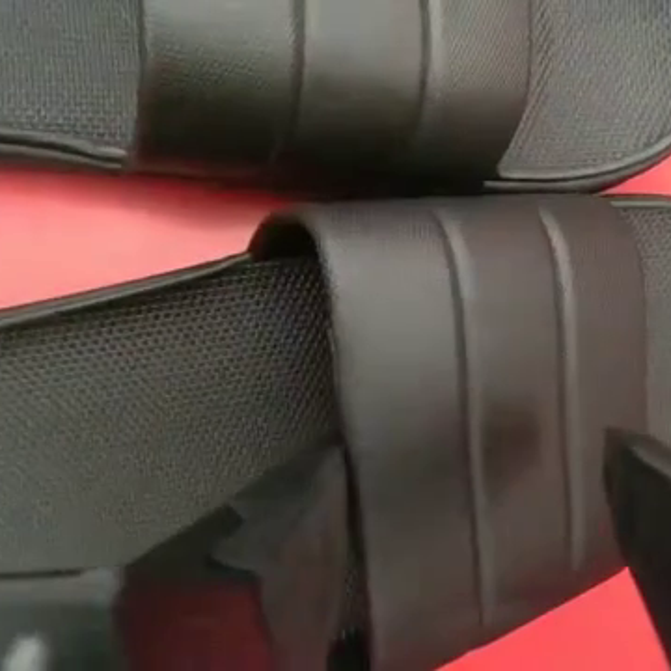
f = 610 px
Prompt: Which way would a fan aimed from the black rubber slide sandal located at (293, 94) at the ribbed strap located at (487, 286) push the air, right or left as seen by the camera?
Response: right

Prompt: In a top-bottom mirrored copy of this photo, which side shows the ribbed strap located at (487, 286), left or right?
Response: right

